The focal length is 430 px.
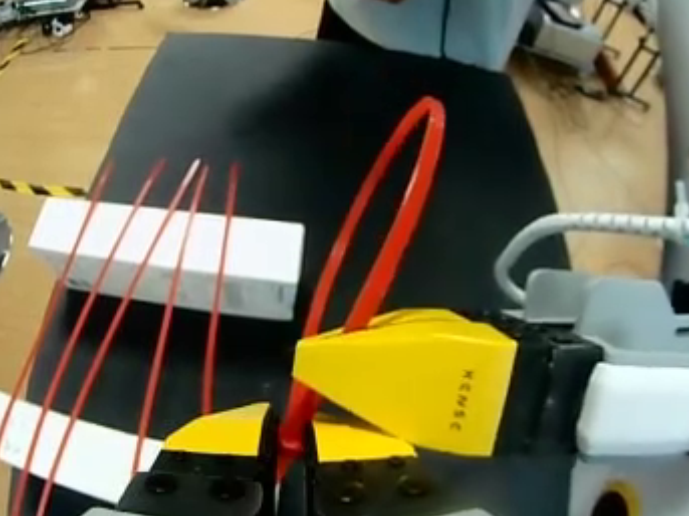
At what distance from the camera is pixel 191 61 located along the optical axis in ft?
2.139

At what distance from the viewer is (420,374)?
8.7 cm

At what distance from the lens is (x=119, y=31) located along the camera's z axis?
1.838 m

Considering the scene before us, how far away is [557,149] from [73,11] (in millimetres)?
2752

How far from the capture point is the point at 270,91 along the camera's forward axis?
0.637 meters

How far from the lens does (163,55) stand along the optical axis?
0.654 metres

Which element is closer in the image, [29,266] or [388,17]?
[388,17]

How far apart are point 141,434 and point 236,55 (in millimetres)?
632

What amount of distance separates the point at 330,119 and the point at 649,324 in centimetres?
59.4

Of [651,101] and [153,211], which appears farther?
[651,101]

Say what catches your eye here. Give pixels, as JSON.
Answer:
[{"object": "red tape", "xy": [396, 213]}]

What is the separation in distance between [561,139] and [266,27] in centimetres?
163.7

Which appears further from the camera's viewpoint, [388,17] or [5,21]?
[5,21]

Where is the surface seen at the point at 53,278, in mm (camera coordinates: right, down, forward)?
(-981, 87, 1204)

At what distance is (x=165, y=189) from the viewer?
0.525 meters

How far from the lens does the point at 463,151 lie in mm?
634

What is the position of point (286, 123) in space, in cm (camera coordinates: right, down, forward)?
(-8.5, -20.0, 60.9)

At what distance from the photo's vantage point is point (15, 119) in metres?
1.481
